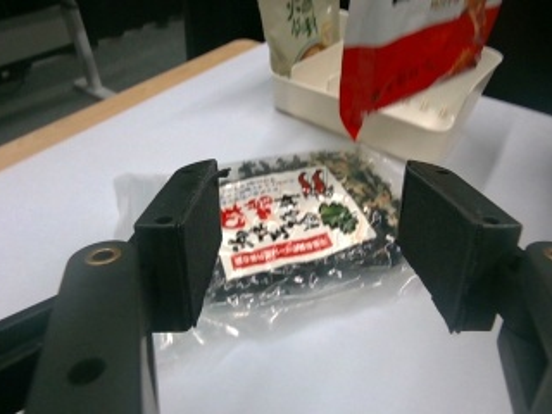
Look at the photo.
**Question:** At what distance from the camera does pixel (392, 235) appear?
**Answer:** roughly 292 millimeters

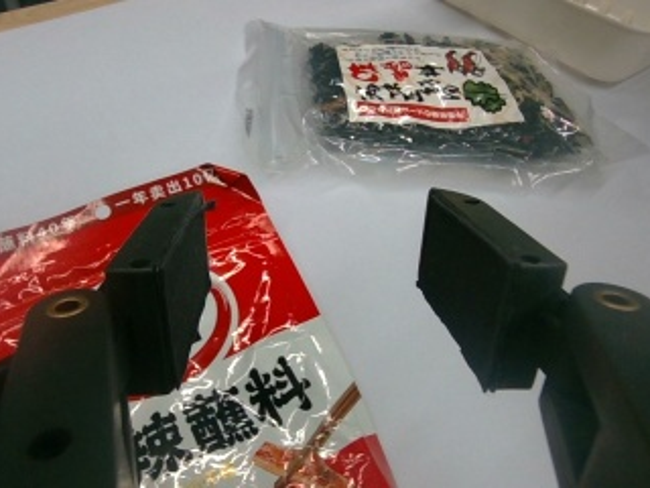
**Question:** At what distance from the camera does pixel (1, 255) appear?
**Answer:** roughly 193 millimeters

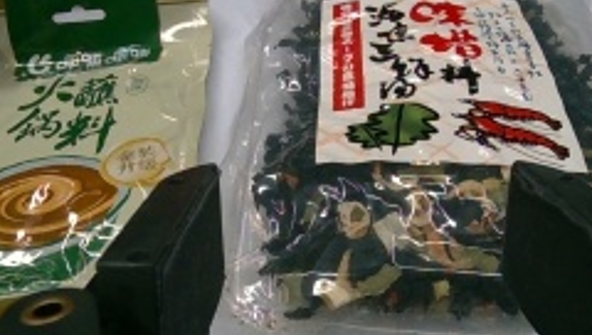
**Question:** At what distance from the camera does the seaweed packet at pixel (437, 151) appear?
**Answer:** roughly 193 millimeters

